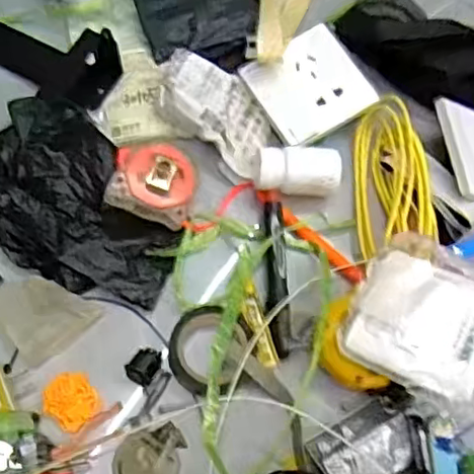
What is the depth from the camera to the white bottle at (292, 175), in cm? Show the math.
Edge pixels: (255, 167), (342, 172)
True size across the line of sight ≈ 7.1 cm
Apparent size = sqrt((342 - 255)^2 + (172 - 167)^2) = 87 px
Focal length ≈ 630 px
Distance from the camera = focal length * true size / apparent size = 630 * 7.1 / 87 = 51.4 cm
